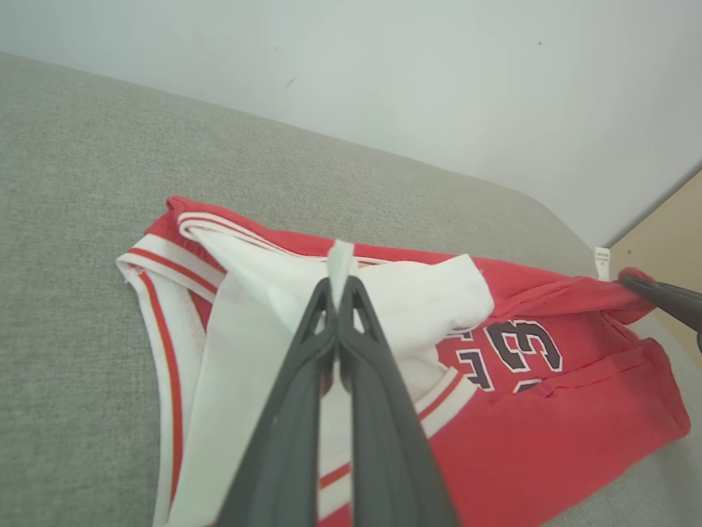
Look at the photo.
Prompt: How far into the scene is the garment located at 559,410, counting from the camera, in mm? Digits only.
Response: 233

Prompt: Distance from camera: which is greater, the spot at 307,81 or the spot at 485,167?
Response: spot at 485,167

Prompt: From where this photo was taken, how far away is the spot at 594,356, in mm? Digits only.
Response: 311

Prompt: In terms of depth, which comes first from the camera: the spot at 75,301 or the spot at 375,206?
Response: spot at 75,301

